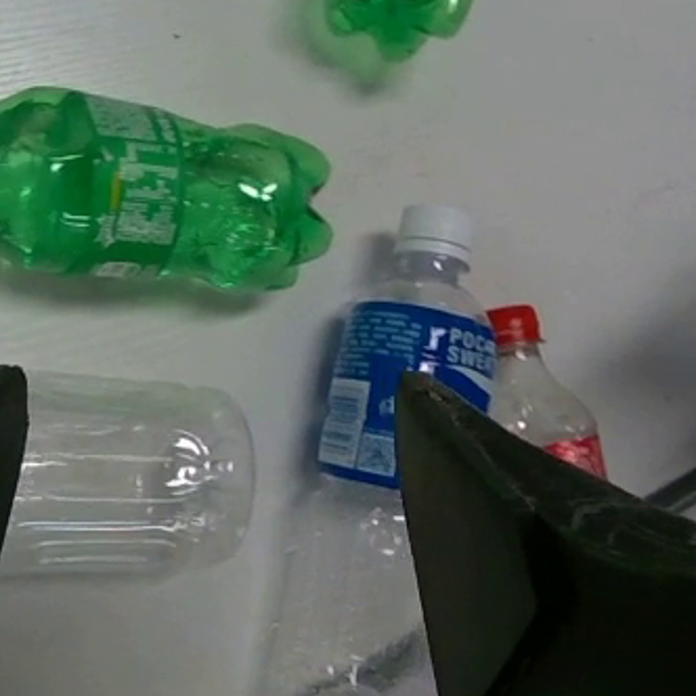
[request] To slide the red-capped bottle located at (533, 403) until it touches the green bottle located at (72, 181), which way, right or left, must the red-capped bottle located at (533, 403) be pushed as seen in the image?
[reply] left
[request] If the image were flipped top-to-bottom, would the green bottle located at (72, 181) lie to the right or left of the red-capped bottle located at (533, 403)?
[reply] left
